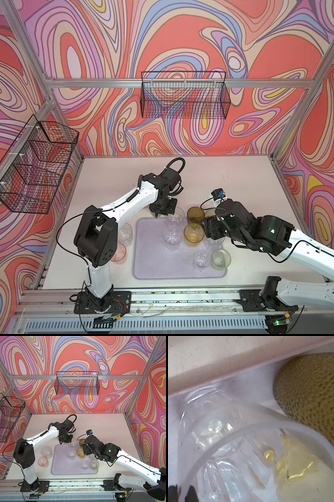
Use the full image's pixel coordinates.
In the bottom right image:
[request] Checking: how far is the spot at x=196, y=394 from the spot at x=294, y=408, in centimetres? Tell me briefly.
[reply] The distance of the spot at x=196, y=394 from the spot at x=294, y=408 is about 7.9 centimetres.
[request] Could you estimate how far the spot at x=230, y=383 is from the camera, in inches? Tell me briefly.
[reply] The spot at x=230, y=383 lies at roughly 7.1 inches from the camera.
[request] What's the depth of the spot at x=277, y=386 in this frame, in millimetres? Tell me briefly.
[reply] Relative to the camera, the spot at x=277, y=386 sits at a depth of 189 millimetres.
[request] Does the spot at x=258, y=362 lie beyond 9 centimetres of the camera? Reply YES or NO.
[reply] YES
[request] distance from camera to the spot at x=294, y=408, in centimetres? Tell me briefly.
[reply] The distance between the lens and the spot at x=294, y=408 is 16.4 centimetres.
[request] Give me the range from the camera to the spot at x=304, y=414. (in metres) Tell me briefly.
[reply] The z-distance from the camera to the spot at x=304, y=414 is 0.154 metres.
